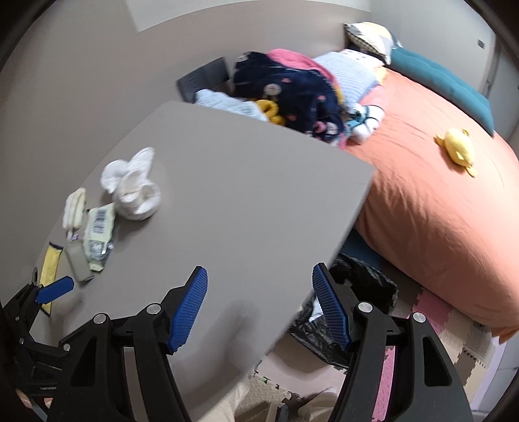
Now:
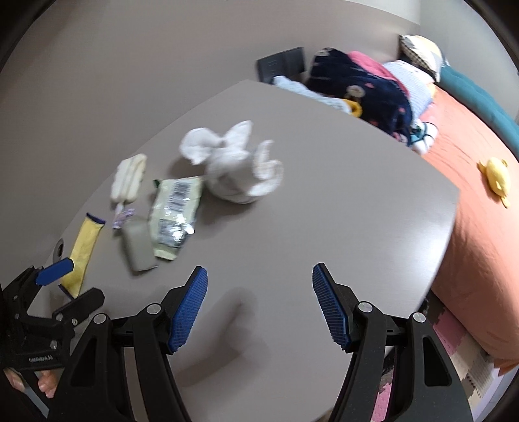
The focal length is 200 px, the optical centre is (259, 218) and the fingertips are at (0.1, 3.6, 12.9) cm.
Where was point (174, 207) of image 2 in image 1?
[97, 230]
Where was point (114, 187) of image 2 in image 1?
[64, 218]
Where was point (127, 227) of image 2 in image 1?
[68, 249]
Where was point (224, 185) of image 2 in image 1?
[122, 208]
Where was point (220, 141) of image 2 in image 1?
[126, 170]
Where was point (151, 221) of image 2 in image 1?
[84, 242]
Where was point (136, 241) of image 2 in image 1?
[75, 259]
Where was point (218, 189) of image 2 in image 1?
[121, 211]
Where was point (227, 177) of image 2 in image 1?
[122, 202]
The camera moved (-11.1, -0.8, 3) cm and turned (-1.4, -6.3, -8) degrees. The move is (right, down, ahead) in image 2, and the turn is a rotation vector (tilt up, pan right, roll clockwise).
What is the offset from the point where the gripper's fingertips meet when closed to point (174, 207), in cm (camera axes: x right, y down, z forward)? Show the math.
Same point in image 1: (97, 230)
Lens distortion: too large to triangulate
Depth ≈ 20.7 cm
Right of the camera ≈ -9.5 cm
Down from the camera ≈ -1.2 cm
Offset = (right, down, depth) - fingertips = (-9.5, -1.2, 20.7) - (0.1, 3.6, 12.9) = (-9.6, -4.8, 7.8) cm
Between the fingers? no
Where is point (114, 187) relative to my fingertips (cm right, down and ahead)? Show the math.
Same point in image 1: (64, 218)
Lens distortion: too large to triangulate
Depth ≈ 24.7 cm
Right of the camera ≈ -22.7 cm
Down from the camera ≈ -4.8 cm
Offset = (right, down, depth) - fingertips = (-22.7, -4.8, 24.7) - (0.1, 3.6, 12.9) = (-22.8, -8.4, 11.8) cm
Between the fingers? no
